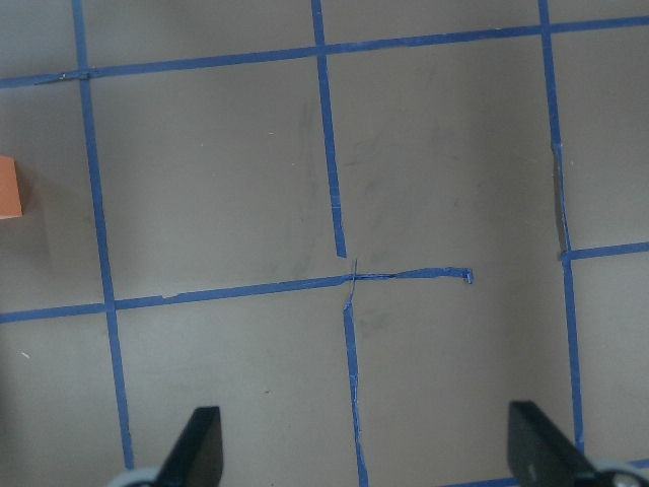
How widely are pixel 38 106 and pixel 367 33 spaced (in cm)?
34.3

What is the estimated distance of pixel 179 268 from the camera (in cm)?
48.7

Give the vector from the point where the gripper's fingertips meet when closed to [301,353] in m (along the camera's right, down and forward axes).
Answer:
(-0.037, 0.056, 0.334)

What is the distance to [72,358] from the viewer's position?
48.8 centimetres

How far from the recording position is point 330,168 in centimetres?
48.7

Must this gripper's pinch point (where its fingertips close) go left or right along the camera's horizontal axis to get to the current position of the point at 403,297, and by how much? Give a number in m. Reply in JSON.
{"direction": "right", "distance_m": 0.069}

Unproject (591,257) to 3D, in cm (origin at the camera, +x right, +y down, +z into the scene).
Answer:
(28.3, 1.3, 49.9)

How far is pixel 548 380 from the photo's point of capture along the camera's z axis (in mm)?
503

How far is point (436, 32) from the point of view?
0.483 metres

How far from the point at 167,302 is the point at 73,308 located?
97 millimetres

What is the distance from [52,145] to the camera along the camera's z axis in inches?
18.80

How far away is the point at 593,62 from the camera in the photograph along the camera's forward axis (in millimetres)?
490

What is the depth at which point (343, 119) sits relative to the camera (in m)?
0.485

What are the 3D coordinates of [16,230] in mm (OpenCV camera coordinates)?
(-317, -15, 481)

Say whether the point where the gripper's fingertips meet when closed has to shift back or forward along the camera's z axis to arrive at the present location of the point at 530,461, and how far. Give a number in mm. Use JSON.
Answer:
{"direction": "back", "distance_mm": 31}

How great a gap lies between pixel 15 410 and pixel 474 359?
484 millimetres

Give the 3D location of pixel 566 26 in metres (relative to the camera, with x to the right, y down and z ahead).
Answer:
(0.250, -0.227, 0.487)

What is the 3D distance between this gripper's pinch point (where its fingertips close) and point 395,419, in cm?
36.9

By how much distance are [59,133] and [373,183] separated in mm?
325

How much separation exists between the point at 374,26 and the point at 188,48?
19.1 cm

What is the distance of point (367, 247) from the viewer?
1.613 ft

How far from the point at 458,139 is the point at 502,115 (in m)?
0.052
